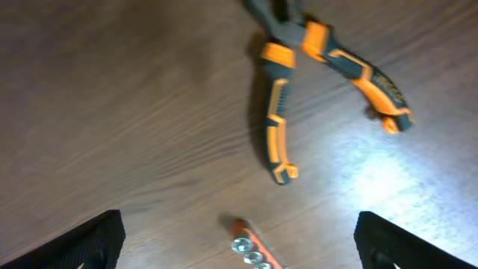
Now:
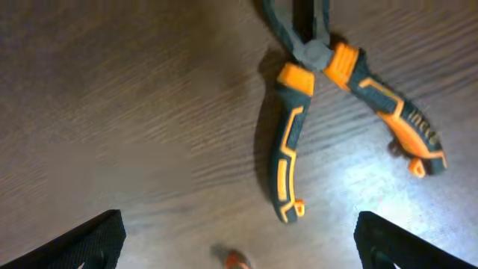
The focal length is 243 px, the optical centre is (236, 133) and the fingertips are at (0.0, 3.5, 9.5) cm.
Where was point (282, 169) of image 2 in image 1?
[271, 135]
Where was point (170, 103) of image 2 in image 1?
[172, 87]
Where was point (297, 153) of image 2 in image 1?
[286, 123]
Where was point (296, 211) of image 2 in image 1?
[288, 173]
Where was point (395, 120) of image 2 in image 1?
[364, 84]
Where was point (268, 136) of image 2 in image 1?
[260, 109]
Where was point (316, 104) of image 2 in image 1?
[299, 78]
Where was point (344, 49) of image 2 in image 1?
[315, 26]
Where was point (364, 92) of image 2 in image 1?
[335, 61]
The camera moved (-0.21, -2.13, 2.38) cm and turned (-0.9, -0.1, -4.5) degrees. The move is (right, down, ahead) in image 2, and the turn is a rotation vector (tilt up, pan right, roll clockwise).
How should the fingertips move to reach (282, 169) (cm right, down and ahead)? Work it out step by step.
Same point in image 1: (271, 135)
Lens distortion: small
With the camera's turn undone = (271, 135) rotated by (0.9, 0.1, 4.5) degrees = (271, 134)
Shift in y = 134 - 169 = -35 px
Pixels from centre = 134 - 133 = 1 px
Depth = (focal length × move down - pixels from centre × move ahead) / shift = (243 × (-2.13) - 1 × 2.38) / (-35) = (-517.59 - 2.38) / (-35) = -519.97 / (-35) = 14.9 cm
Right of the camera = (x - centre x) × depth / focal length = (282 - 236) × 14.9 / 243 = 2.8 cm
Down from the camera = (y - centre y) × depth / focal length = (169 - 133) × 14.9 / 243 = 2.2 cm
From the fingertips = (right, down, depth) - fingertips = (2.8, 2.2, 14.9) - (0.0, 3.5, 9.5) = (2.8, -1.3, 5.4) cm
Between the fingers? no
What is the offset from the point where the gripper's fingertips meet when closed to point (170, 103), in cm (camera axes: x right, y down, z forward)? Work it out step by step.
Same point in image 1: (172, 87)
Lens distortion: small
With the camera's turn undone = (172, 87) rotated by (0.9, 0.1, 4.5) degrees = (176, 78)
Shift in y = 78 - 103 = -25 px
Pixels from centre = 78 - 133 = -55 px
Depth = (focal length × move down - pixels from centre × move ahead) / shift = (243 × (-2.13) - (-55) × 2.38) / (-25) = (-517.59 - (-130.9)) / (-25) = -386.69 / (-25) = 15.5 cm
Right of the camera = (x - centre x) × depth / focal length = (170 - 236) × 15.5 / 243 = -4.2 cm
Down from the camera = (y - centre y) × depth / focal length = (103 - 133) × 15.5 / 243 = -1.9 cm
From the fingertips = (right, down, depth) - fingertips = (-4.2, -1.9, 15.5) - (0.0, 3.5, 9.5) = (-4.2, -5.4, 6.0) cm
Between the fingers? no
